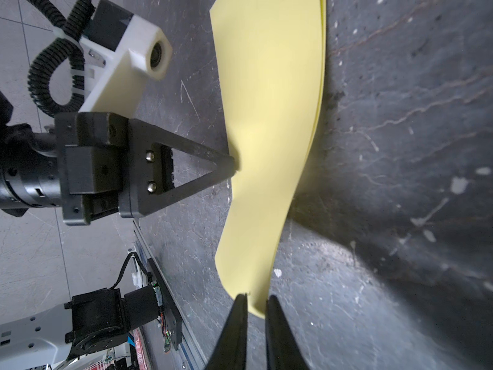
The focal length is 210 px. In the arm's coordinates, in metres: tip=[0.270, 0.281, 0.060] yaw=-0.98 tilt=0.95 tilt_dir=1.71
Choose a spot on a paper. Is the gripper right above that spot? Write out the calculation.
Paper: pixel (270, 36)
Going straight down, the gripper lands at: (317, 269)
Gap right in the picture: about -0.033 m
Gap up in the picture: about 0.133 m
Picture right, in the arm's axes = (cos(yaw), sin(yaw)) = (cos(-0.98), sin(-0.98)) = (0.557, -0.830)
Picture up, in the arm's axes = (-sin(yaw), cos(yaw)) = (0.830, 0.557)
Move = gap right * picture right + gap up * picture up = -0.033 * (0.557, -0.830) + 0.133 * (0.830, 0.557) = (0.092, 0.101) m
Goal = tip + move = (0.270, 0.281) + (0.092, 0.101) = (0.362, 0.382) m
Distance to move = sqrt(0.092^2 + 0.101^2) = 0.137 m
Lined up (within 0.02 m)? 0.137 >= 0.02, so no
